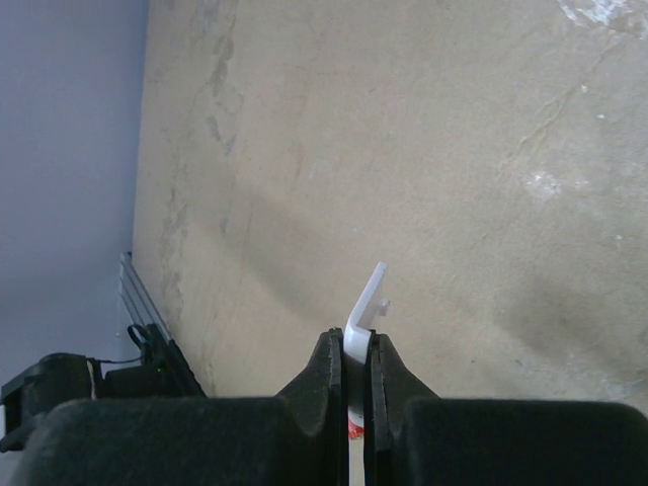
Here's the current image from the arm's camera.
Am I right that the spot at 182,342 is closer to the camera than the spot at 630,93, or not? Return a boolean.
false
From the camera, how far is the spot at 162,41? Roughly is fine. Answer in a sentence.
The spot at 162,41 is at a depth of 56 cm.
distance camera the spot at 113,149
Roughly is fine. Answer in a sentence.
The spot at 113,149 has a depth from the camera of 67 cm.
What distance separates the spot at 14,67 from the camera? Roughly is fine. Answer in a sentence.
From the lens, the spot at 14,67 is about 58 cm away.
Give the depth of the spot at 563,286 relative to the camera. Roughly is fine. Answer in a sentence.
Seen from the camera, the spot at 563,286 lies at a depth of 15 cm.
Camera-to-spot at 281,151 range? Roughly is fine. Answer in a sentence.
The spot at 281,151 lies at roughly 32 cm from the camera.
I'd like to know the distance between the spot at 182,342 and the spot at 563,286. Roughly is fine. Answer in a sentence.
The Euclidean distance from the spot at 182,342 to the spot at 563,286 measures 45 cm.
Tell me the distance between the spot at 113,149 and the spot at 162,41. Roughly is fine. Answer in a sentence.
A straight line from the spot at 113,149 to the spot at 162,41 would be 19 cm long.
